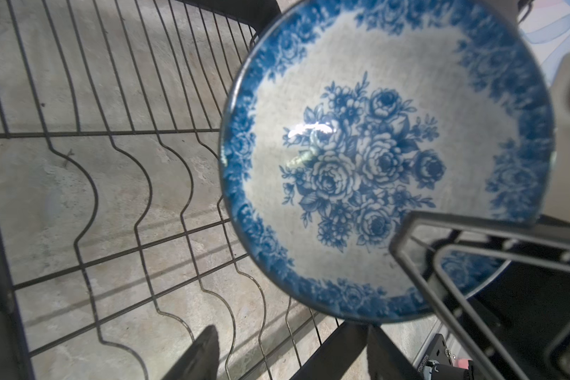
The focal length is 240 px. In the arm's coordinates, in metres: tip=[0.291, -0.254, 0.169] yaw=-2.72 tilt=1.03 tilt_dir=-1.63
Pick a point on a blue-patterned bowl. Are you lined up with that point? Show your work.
Blue-patterned bowl: at (388, 109)
Spot straight below the gripper: (180, 322)
Gap right in the picture ~ 0.030 m
Gap up in the picture ~ 0.095 m
Picture right, in the arm's axes = (cos(yaw), sin(yaw)) = (cos(-2.72), sin(-2.72)) = (-0.912, -0.409)
Picture up, in the arm's axes = (-sin(yaw), cos(yaw)) = (0.409, -0.912)
Move = gap right * picture right + gap up * picture up = 0.030 * (-0.912, -0.409) + 0.095 * (0.409, -0.912) = (0.011, -0.099) m
Target = tip + move = (0.291, -0.254) + (0.011, -0.099) = (0.302, -0.353) m
Length of the move = sqrt(0.011**2 + (-0.099)**2) = 0.100 m
Lined up (within 0.02 m)? 0.100 >= 0.02, so no
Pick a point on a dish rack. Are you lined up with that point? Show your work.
Dish rack: at (109, 262)
Spot straight below the gripper: (180, 322)
Gap right in the picture ~ -0.061 m
Gap up in the picture ~ 0.042 m
Picture right, in the arm's axes = (cos(yaw), sin(yaw)) = (cos(-2.72), sin(-2.72)) = (-0.912, -0.409)
Picture up, in the arm's axes = (-sin(yaw), cos(yaw)) = (0.409, -0.912)
Move = gap right * picture right + gap up * picture up = -0.061 * (-0.912, -0.409) + 0.042 * (0.409, -0.912) = (0.073, -0.013) m
Target = tip + move = (0.291, -0.254) + (0.073, -0.013) = (0.364, -0.267) m
Length of the move = sqrt(0.073**2 + (-0.013)**2) = 0.074 m
Lined up (within 0.02 m)? 0.074 >= 0.02, so no
